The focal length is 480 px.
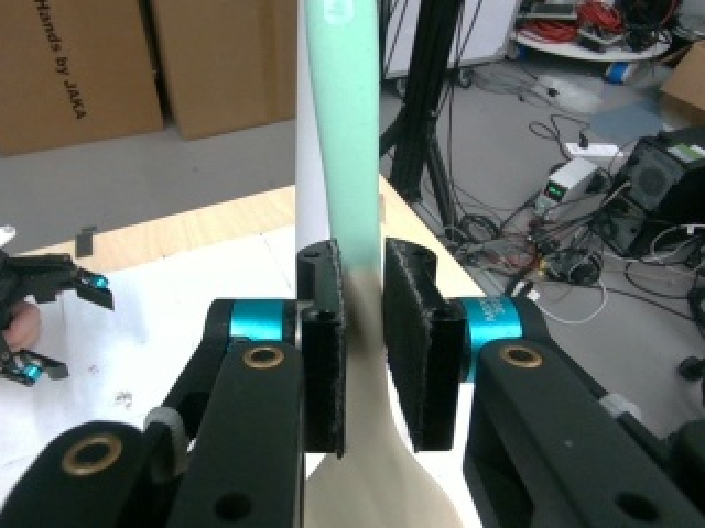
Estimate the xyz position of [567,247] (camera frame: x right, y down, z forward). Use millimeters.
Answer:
(680, -53, 1586)

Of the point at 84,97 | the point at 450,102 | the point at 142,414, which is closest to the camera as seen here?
the point at 142,414

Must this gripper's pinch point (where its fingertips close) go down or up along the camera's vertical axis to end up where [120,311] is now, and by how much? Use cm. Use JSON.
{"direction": "down", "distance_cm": 4.7}

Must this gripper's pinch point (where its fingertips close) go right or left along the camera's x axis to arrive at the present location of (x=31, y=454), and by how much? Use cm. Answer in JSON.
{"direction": "left", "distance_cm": 28.7}

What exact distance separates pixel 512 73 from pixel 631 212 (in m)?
1.25

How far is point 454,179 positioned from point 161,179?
3.617 feet

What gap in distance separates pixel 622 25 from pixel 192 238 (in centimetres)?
259.8

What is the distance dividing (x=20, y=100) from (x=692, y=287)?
7.649ft

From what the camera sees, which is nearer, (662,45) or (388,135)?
(388,135)

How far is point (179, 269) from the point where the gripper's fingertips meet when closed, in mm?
505

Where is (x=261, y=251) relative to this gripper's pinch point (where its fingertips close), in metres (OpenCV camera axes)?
(-0.116, -0.022, 0.491)

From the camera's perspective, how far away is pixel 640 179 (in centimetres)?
148.4

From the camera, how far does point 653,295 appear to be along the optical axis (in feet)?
4.98

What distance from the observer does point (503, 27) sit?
2319 mm

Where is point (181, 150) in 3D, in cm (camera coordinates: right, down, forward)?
(-68.6, -45.6, 186.7)

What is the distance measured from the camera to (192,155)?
6.068ft

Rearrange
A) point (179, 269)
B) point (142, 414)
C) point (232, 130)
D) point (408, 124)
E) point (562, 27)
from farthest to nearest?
point (562, 27)
point (232, 130)
point (408, 124)
point (179, 269)
point (142, 414)

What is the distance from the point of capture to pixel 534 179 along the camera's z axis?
1.88 meters

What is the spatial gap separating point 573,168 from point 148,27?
1.62m

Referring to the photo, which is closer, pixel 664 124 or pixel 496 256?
pixel 496 256

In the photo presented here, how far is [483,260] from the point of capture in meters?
1.54

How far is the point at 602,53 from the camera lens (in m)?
2.40

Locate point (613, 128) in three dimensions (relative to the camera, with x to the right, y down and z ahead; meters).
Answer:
(1.135, -0.593, 2.183)

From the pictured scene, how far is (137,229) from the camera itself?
636 mm

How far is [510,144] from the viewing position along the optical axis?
2.04 metres

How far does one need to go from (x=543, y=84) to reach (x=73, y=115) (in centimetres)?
213.8

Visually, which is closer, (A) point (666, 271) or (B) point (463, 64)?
(A) point (666, 271)
